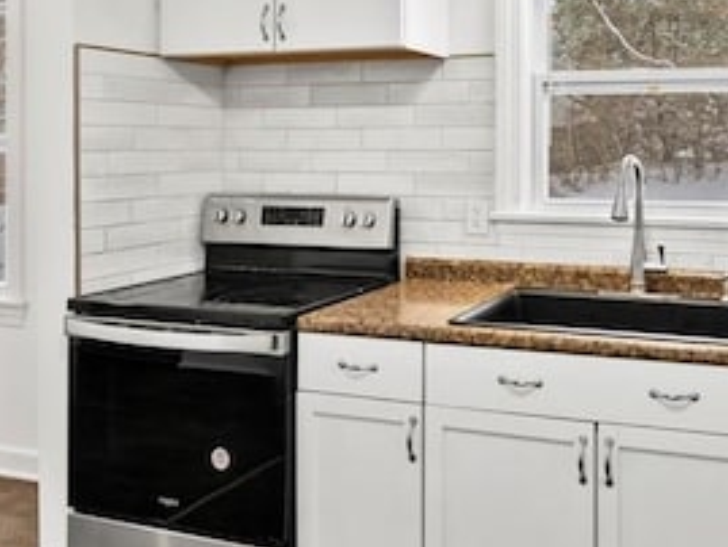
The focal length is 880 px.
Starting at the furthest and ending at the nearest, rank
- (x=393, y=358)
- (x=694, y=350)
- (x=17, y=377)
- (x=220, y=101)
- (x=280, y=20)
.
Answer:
(x=17, y=377)
(x=220, y=101)
(x=280, y=20)
(x=393, y=358)
(x=694, y=350)

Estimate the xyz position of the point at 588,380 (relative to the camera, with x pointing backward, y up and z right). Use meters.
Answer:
(-2.08, -0.26, 0.54)

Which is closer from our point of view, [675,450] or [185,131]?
[675,450]

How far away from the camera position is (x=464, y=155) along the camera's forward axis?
2.91m

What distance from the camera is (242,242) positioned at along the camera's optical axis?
3229 millimetres

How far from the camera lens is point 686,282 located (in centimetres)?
253

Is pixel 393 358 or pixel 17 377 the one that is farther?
pixel 17 377

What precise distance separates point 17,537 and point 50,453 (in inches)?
24.9

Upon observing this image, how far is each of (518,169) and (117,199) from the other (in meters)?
1.26

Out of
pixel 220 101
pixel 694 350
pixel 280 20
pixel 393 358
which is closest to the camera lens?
pixel 694 350

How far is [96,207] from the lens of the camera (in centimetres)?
291

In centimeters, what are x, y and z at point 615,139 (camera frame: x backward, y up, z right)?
(-273, 43, 81)

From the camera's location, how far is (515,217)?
9.22 ft

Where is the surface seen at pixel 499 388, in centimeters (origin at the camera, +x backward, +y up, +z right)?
(-221, -28, 34)

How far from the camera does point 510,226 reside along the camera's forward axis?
2838 millimetres

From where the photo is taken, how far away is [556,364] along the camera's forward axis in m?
2.12

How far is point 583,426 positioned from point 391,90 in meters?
1.41

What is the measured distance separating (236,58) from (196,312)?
0.95 metres

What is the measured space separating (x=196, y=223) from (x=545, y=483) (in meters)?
1.66

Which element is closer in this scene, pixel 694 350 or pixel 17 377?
pixel 694 350

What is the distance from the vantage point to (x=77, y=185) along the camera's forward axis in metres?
2.86

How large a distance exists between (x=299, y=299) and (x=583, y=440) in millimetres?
980

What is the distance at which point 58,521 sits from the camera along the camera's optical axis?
9.88 ft
